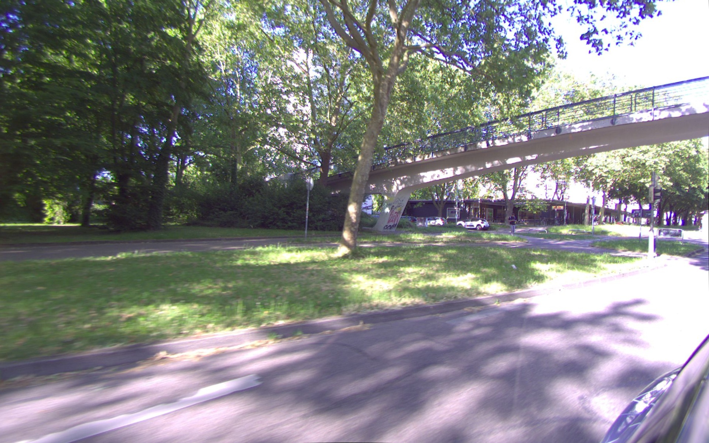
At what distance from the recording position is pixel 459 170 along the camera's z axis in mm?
21587

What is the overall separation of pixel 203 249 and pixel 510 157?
17.0m

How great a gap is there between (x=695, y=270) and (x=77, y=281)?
1644 cm

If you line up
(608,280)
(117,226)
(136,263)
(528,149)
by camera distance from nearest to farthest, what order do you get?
(136,263), (608,280), (117,226), (528,149)

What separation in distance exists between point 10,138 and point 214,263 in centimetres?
886

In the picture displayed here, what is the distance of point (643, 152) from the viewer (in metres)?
38.5

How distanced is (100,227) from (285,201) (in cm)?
938

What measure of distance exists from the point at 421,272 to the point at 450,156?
14.9 m

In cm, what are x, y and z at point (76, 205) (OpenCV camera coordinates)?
(-1828, -80, 2451)

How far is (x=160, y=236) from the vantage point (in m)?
14.8

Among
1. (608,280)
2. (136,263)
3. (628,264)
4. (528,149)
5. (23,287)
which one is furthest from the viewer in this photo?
(528,149)

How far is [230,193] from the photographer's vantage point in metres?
26.9

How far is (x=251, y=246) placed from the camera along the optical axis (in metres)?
14.0

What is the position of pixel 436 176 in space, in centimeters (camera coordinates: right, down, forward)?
(536, -242, 2269)

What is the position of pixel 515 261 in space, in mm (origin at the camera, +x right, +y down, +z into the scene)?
(5046, 1297, 11163)

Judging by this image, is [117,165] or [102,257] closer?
[102,257]

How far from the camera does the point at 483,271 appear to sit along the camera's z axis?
8.69 m

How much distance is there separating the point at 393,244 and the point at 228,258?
7358 mm

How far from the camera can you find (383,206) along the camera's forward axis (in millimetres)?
25679

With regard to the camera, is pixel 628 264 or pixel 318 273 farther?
pixel 628 264

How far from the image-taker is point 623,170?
45475mm

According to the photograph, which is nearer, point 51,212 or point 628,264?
point 628,264

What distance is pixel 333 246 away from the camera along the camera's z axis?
45.3ft
